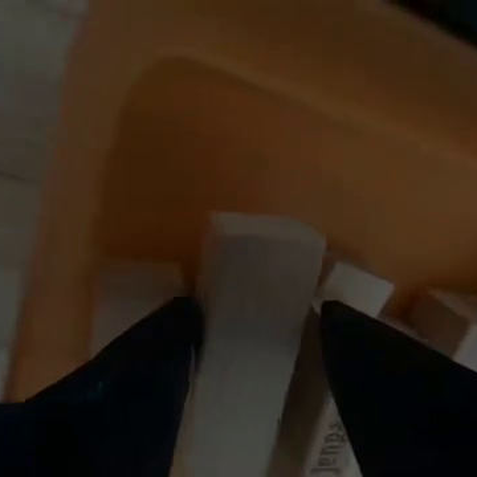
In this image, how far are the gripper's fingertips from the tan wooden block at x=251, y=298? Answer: 0.01m
